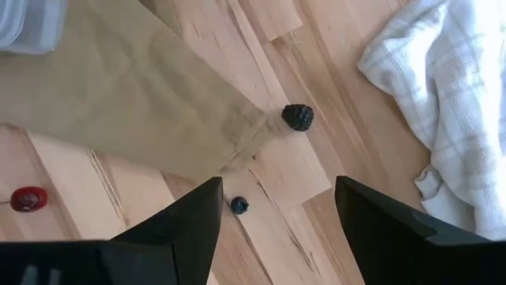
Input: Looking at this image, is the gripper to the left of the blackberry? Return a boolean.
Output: True
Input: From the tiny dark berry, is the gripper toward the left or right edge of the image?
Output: right
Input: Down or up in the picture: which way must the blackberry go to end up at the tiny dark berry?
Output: down
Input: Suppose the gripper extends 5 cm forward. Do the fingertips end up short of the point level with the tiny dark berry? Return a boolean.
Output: True
